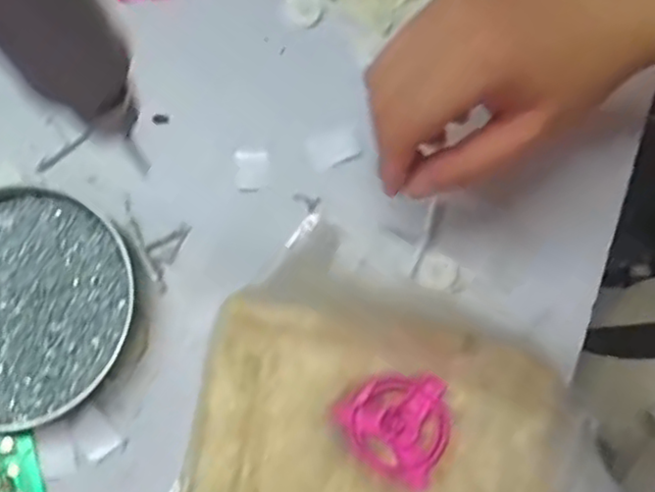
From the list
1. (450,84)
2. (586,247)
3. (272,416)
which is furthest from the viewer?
(586,247)

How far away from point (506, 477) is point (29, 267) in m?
0.278

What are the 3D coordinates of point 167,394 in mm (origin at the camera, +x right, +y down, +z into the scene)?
(-92, 85, 392)

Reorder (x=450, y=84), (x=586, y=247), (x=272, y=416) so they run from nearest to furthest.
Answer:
(x=450, y=84) < (x=272, y=416) < (x=586, y=247)

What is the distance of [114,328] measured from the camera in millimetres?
381

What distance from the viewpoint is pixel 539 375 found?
35.9cm

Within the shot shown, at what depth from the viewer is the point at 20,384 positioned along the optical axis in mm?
377

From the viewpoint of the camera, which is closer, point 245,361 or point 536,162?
point 245,361

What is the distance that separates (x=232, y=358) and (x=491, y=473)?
0.463 feet

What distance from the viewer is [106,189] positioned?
1.365ft

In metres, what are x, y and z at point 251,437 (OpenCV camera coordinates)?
(-0.040, 0.099, 0.358)

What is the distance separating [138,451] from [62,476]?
0.143 ft

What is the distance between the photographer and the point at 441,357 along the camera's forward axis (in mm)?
363

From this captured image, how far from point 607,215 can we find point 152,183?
264 millimetres

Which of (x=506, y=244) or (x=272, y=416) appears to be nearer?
(x=272, y=416)

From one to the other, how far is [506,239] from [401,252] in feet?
0.202

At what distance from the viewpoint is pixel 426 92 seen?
297 mm

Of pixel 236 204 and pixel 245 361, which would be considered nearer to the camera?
pixel 245 361

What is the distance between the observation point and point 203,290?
40.5cm

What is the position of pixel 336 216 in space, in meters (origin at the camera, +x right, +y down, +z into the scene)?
(0.005, -0.017, 0.411)

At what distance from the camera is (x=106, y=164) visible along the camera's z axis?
420mm

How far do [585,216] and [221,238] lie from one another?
209 millimetres

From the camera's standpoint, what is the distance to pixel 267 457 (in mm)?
358
